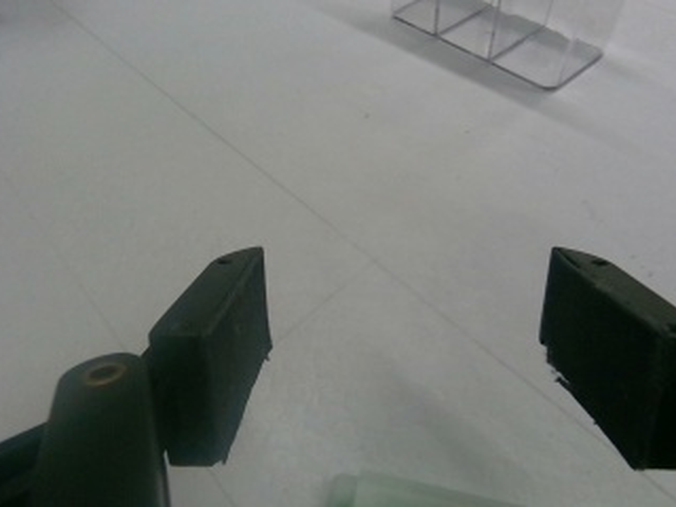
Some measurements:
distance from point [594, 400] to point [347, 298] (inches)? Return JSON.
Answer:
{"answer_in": 4.2}
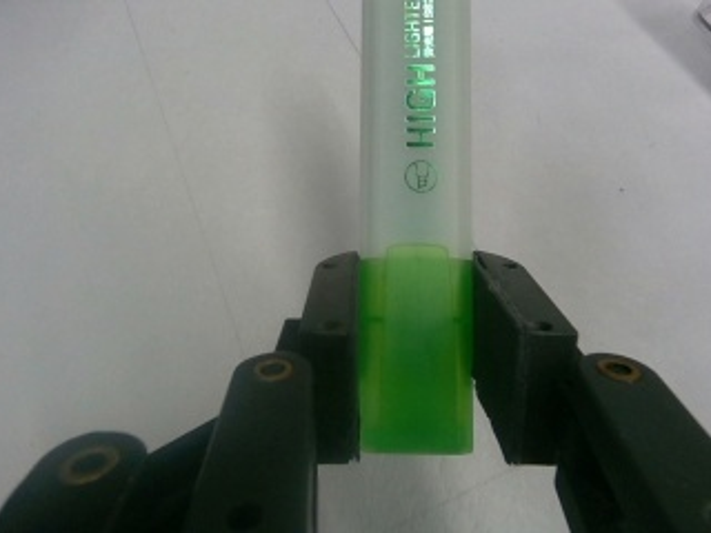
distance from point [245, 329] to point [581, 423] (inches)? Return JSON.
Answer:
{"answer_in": 5.0}
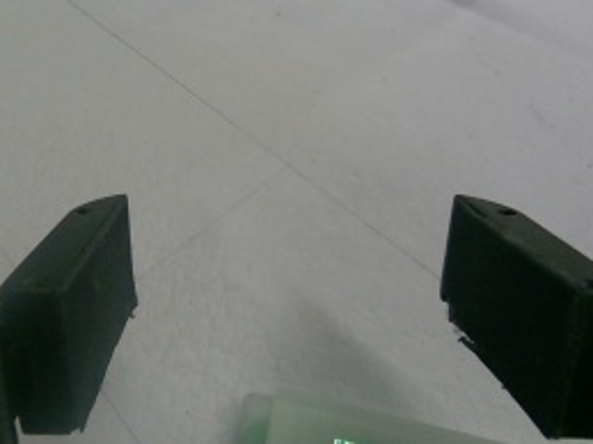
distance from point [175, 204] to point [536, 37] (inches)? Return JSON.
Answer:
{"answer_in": 6.8}
